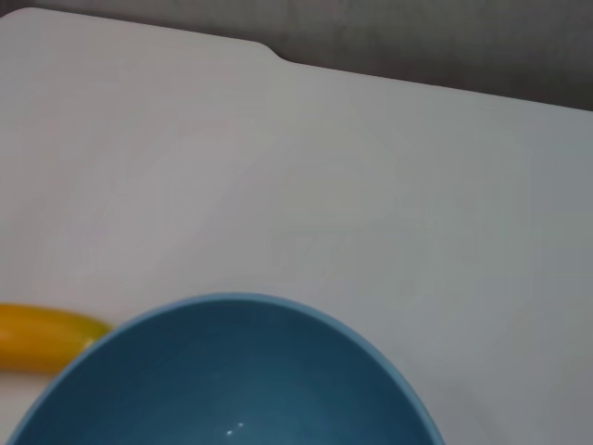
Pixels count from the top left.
Q1. Let me know the depth of the banana. Give it in cm. No need to be exact. Reply in plain English.
A1. Maybe 32 centimetres.

Q2. Tell me how far it is between point (152,222) and point (116,102). Give it in cm. No need to be exact. Reply in plain English.
A2. The distance is about 19 centimetres.

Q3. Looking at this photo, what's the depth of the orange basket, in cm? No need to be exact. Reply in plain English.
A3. I don't see the orange basket anywhere in the frame.

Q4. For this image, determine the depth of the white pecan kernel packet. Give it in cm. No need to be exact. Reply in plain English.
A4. I can't tell, because I don't see any white pecan kernel packet.

Q5. Compute the depth of point (242,224) in camera coordinates. Give it in cm. No need to be exact. Reply in plain English.
A5. Around 41 centimetres.

